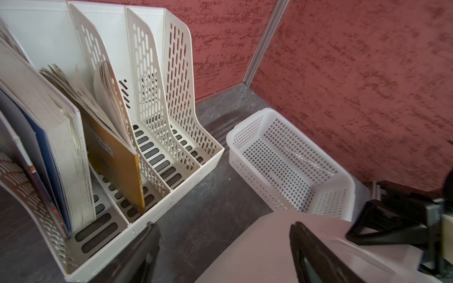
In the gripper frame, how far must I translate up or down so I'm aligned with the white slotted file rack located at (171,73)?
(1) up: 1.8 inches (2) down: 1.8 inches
(1) up: 1.8 inches

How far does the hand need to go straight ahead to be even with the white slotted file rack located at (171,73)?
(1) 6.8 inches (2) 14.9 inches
(2) 14.9 inches

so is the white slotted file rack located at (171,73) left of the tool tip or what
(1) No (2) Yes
(2) Yes

